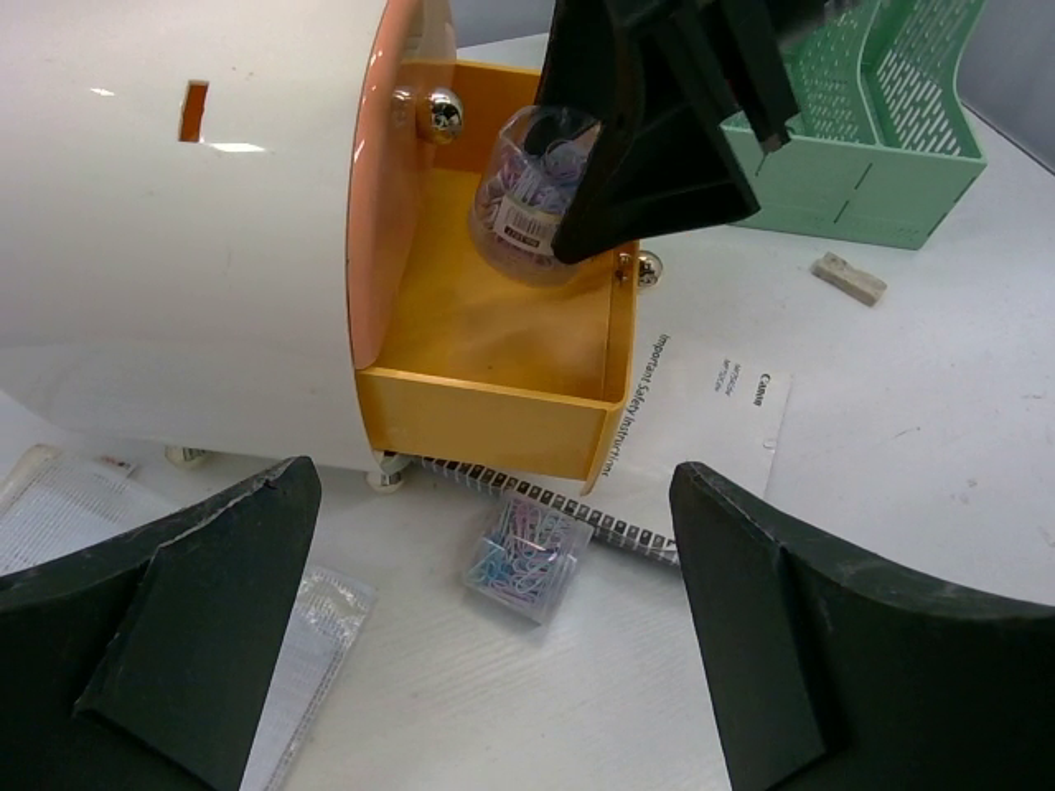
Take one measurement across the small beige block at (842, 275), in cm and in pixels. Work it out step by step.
True size: about 5.7 cm
Endpoints: (816, 261), (881, 296)
Apparent size = sqrt((881 - 816)^2 + (296 - 261)^2) = 74 px
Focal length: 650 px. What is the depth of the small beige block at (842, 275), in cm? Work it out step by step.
Distance from the camera = focal length * true size / apparent size = 650 * 5.7 / 74 = 50.1 cm
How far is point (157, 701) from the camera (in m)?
0.085
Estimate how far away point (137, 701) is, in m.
0.080
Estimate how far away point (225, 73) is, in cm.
21.5
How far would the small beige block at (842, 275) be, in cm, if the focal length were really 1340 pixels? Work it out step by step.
Distance from the camera = focal length * true size / apparent size = 1340 * 5.7 / 74 = 103.2 cm
